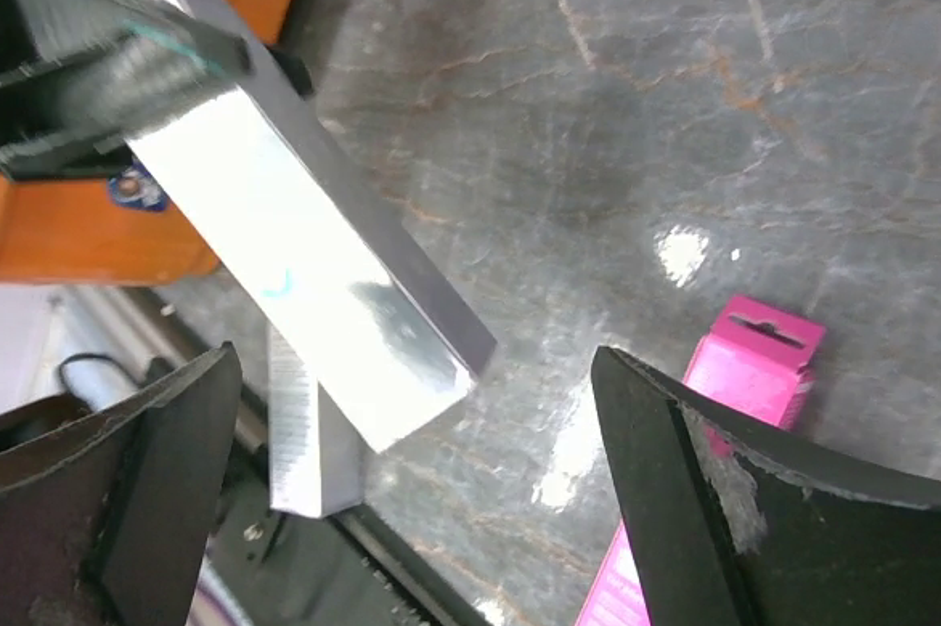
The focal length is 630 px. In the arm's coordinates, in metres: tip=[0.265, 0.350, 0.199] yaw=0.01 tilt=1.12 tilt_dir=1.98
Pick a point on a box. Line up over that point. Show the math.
Box: at (750, 363)
Where the gripper would land: (664, 352)
Gap right in the picture ≈ 0.043 m
Gap up in the picture ≈ -0.003 m
Picture right, in the arm's axes = (cos(yaw), sin(yaw)) = (cos(0.01), sin(0.01)) = (1.000, 0.010)
Picture up, in the arm's axes = (-sin(yaw), cos(yaw)) = (-0.010, 1.000)
Move = gap right · picture right + gap up · picture up = 0.043 · (1.000, 0.010) + (-0.003) · (-0.010, 1.000) = (0.043, -0.003) m
Goal = tip + move = (0.265, 0.350) + (0.043, -0.003) = (0.308, 0.347) m
Distance to move = √(0.043² + (-0.003)²) = 0.043 m
Lined up before the move (within 0.02 m)? 0.043 ≥ 0.02, so no
